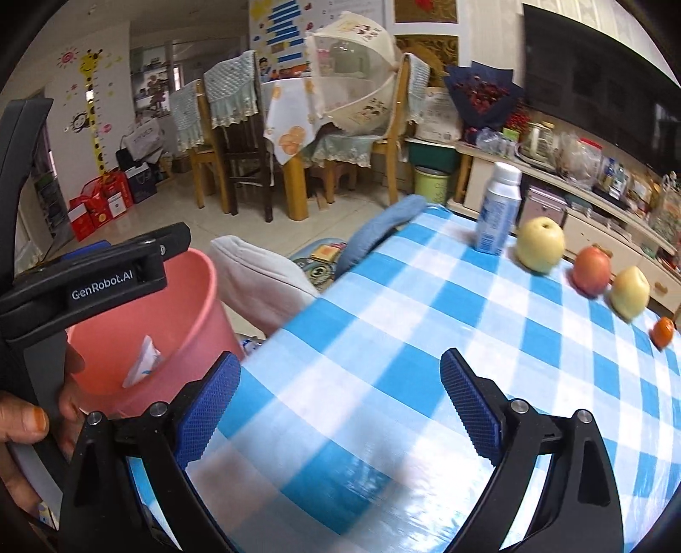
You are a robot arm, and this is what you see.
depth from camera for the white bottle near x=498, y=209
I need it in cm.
30.3
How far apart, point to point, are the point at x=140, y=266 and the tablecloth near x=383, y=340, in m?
0.208
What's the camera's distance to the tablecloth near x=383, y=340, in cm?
24.0
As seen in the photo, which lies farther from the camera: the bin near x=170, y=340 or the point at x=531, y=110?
point at x=531, y=110
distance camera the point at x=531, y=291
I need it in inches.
11.2
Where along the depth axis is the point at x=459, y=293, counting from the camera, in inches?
11.3
